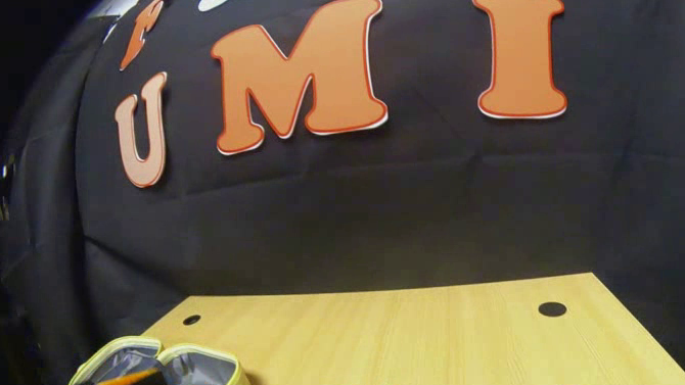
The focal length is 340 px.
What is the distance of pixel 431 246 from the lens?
61.8cm

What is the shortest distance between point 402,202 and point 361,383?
0.36 m

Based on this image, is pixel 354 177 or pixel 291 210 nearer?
pixel 354 177

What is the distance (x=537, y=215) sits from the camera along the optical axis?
536mm

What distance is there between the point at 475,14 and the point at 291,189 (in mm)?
498

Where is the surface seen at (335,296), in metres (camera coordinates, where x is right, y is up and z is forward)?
(-0.024, -0.259, 0.706)

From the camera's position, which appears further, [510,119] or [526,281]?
[526,281]

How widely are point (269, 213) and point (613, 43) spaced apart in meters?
0.78

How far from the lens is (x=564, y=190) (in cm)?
50.4

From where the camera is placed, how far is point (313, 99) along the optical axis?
1.901ft

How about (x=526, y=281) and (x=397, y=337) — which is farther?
(x=526, y=281)

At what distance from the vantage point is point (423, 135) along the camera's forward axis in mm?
552

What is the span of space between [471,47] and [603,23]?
0.27 metres

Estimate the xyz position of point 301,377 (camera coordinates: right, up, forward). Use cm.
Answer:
(-9.3, -31.9, 44.8)

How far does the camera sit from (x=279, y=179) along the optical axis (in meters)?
0.65

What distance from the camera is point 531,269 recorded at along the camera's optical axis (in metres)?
0.57

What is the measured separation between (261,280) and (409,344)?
43.3cm

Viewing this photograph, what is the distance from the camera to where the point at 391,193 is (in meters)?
0.60

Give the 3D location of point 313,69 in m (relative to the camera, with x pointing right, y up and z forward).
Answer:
(-0.072, 0.252, 0.563)

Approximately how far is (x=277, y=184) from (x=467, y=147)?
37.2 cm

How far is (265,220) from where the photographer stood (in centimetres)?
69.8
